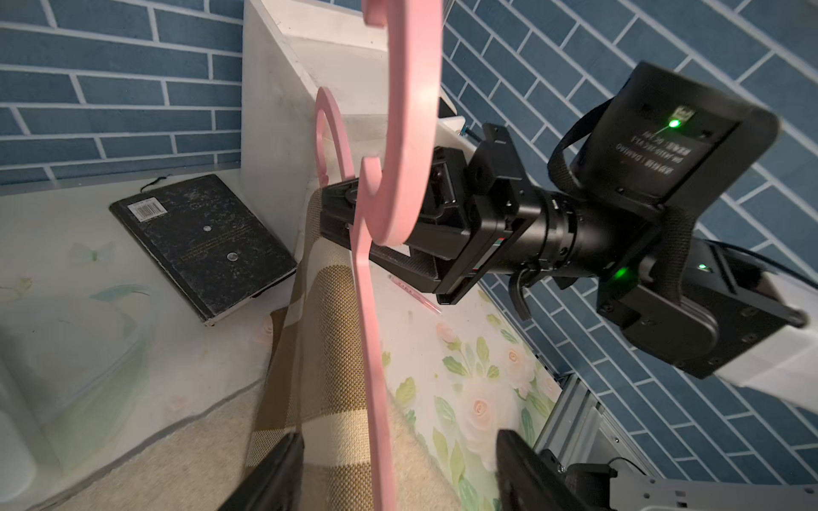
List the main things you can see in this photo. Robot arm with gripper, book, clothes hanger, checked cloth, table, brick-patterned wall
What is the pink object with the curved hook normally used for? Hanging clothes
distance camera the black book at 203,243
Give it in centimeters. 41.9
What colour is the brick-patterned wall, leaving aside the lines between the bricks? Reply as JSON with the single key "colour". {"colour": "blue"}
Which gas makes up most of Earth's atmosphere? Nitrogen
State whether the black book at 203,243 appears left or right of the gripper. left
